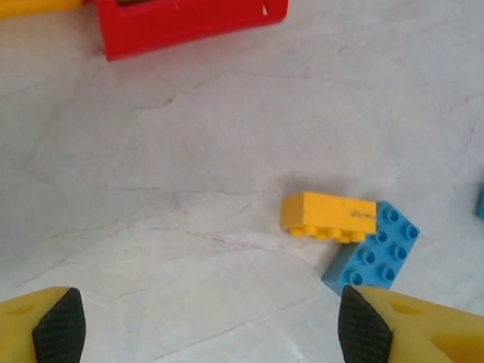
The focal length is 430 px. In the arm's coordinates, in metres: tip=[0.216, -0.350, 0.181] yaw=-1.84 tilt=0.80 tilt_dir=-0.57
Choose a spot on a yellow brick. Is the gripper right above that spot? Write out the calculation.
Yellow brick: pixel (326, 215)
Going straight down, the gripper lands at: (127, 294)
Error right in the image ≈ 0.109 m
Error up in the image ≈ 0.042 m
Image right, in the arm's axes = (cos(yaw), sin(yaw)) = (cos(-1.84), sin(-1.84)) = (-0.266, -0.964)
Image up, in the arm's axes = (-sin(yaw), cos(yaw)) = (0.964, -0.266)
Move = error right × image right + error up × image up = 0.109 × (-0.266, -0.964) + 0.042 × (0.964, -0.266) = (0.011, -0.116) m
Goal = tip + move = (0.216, -0.350) + (0.011, -0.116) = (0.227, -0.466) m
Distance to move = √(0.011² + (-0.116)²) = 0.117 m
Lined up (within 0.02 m)? 0.117 ≥ 0.02, so no
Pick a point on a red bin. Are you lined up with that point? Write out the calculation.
Red bin: pixel (194, 26)
Going straight down, the gripper lands at: (127, 294)
Error right in the image ≈ 0.028 m
Error up in the image ≈ 0.150 m
Image right, in the arm's axes = (cos(yaw), sin(yaw)) = (cos(-1.84), sin(-1.84)) = (-0.266, -0.964)
Image up, in the arm's axes = (-sin(yaw), cos(yaw)) = (0.964, -0.266)
Move = error right × image right + error up × image up = 0.028 × (-0.266, -0.964) + 0.150 × (0.964, -0.266) = (0.137, -0.067) m
Goal = tip + move = (0.216, -0.350) + (0.137, -0.067) = (0.353, -0.417) m
Distance to move = √(0.137² + (-0.067)²) = 0.153 m
Lined up (within 0.02 m)? 0.153 ≥ 0.02, so no
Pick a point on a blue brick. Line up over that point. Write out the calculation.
Blue brick: pixel (370, 248)
Going straight down, the gripper lands at: (127, 294)
Error right in the image ≈ 0.144 m
Error up in the image ≈ 0.024 m
Image right, in the arm's axes = (cos(yaw), sin(yaw)) = (cos(-1.84), sin(-1.84)) = (-0.266, -0.964)
Image up, in the arm's axes = (-sin(yaw), cos(yaw)) = (0.964, -0.266)
Move = error right × image right + error up × image up = 0.144 × (-0.266, -0.964) + 0.024 × (0.964, -0.266) = (-0.015, -0.145) m
Goal = tip + move = (0.216, -0.350) + (-0.015, -0.145) = (0.201, -0.495) m
Distance to move = √((-0.015)² + (-0.145)²) = 0.146 m
Already lined up (within 0.02 m)? 0.146 ≥ 0.02, so no
